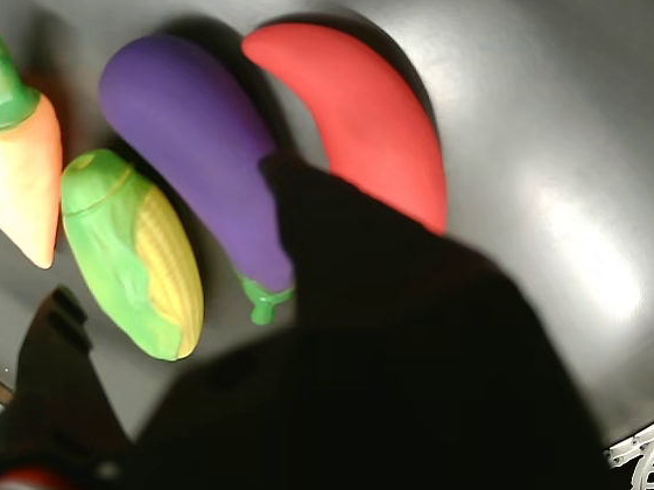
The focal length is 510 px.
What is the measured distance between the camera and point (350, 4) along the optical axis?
151mm

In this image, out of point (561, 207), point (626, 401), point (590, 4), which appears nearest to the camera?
point (590, 4)

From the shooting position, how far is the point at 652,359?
0.823 ft

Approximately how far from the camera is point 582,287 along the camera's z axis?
22.0 centimetres

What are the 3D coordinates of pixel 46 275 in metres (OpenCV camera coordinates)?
(-0.174, 0.020, 0.274)

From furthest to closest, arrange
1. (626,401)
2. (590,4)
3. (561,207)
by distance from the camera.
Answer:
(626,401)
(561,207)
(590,4)

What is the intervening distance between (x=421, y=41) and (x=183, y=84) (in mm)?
80

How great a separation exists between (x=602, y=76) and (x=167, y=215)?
185 mm

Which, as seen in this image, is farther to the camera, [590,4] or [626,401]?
[626,401]

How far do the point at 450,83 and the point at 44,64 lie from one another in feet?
0.55

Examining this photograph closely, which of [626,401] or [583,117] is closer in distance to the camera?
[583,117]

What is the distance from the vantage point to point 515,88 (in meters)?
0.16

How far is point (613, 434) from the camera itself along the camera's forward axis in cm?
31.1

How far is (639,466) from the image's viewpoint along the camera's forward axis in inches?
11.43

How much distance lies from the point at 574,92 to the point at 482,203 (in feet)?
0.20

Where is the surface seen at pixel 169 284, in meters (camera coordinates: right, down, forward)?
(-0.067, 0.017, 0.209)

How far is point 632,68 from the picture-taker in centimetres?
14.6

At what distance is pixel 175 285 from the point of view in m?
0.21

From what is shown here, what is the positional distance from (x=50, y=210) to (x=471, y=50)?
19.3cm

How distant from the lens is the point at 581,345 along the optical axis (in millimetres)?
248

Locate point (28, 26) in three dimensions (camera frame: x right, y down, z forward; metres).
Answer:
(-0.126, -0.093, 0.165)

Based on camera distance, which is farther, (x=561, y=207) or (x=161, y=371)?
(x=161, y=371)

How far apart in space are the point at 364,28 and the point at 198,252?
13.3 centimetres
